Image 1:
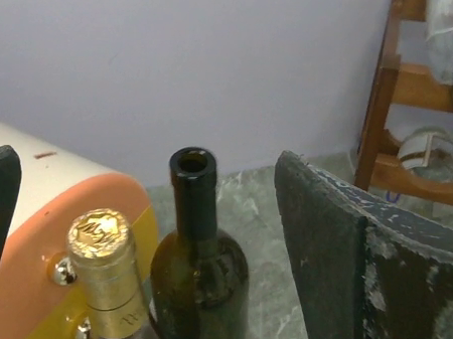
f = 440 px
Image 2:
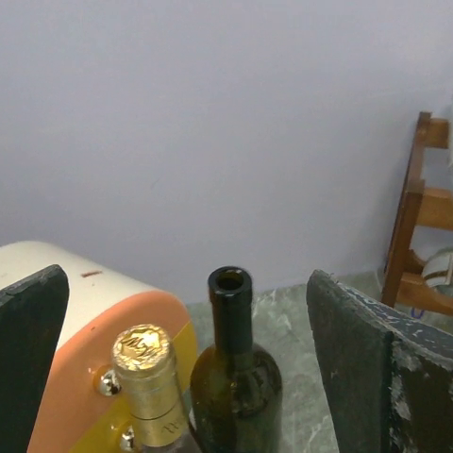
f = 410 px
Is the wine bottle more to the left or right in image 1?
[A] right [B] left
B
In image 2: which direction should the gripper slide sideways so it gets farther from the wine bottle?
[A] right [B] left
A
